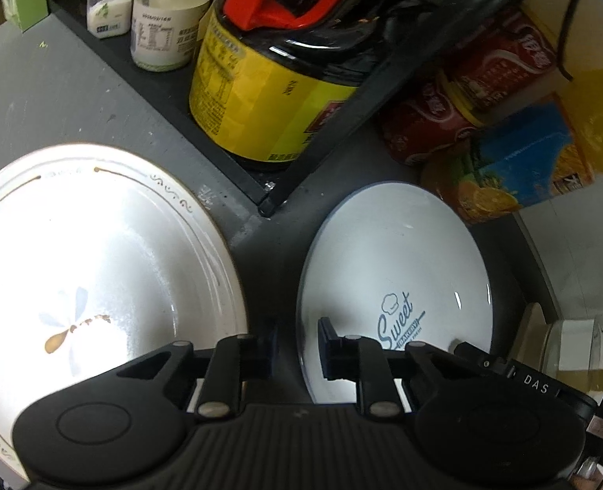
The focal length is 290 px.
Does the red bottle near column 479, row 94 lie farther from the camera than the gold-trimmed white plate near column 106, row 259?
A. Yes
B. No
Answer: A
Does the black rack near column 177, row 106 lie farther from the camera than the pale blue plate near column 397, row 259?
A. No
B. Yes
Answer: A
Does pixel column 243, row 136 lie farther from the camera than the yellow-labelled dark sauce jug near column 264, row 94?
A. Yes
B. No
Answer: A
